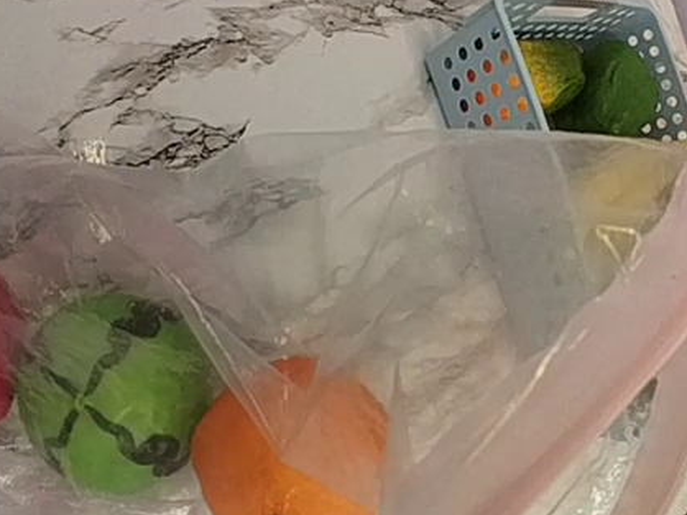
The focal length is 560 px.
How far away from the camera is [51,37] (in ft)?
0.805

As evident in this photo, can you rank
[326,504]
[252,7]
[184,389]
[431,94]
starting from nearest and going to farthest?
[326,504] < [184,389] < [252,7] < [431,94]

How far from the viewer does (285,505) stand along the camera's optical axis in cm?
16.2

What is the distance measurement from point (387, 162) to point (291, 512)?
21.6 cm

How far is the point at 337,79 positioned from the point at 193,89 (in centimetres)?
8.9

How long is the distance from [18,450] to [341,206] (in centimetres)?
21.0

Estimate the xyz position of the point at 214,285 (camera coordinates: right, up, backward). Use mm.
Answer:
(-64, -13, -269)

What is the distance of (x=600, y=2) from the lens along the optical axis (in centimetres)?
33.7

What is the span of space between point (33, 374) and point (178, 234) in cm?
10.7

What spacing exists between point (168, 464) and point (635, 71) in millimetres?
402

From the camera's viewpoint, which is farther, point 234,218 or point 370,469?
point 234,218

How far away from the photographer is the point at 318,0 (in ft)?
1.060

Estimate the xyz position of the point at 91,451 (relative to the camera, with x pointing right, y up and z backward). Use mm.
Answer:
(-88, -65, -171)

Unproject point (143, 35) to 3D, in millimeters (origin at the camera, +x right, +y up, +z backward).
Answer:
(-107, 119, -269)

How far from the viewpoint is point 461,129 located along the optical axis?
33.9 cm

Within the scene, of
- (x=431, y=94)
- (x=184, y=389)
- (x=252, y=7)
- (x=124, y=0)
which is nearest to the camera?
(x=184, y=389)

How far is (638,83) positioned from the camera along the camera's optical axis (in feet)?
1.207

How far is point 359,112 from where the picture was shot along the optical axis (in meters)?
0.327

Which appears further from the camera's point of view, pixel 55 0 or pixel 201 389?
pixel 55 0

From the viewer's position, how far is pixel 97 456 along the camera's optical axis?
17.1 cm

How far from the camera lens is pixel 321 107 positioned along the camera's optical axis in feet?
1.032

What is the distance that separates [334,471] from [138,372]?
0.251 feet

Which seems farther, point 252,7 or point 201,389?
point 252,7
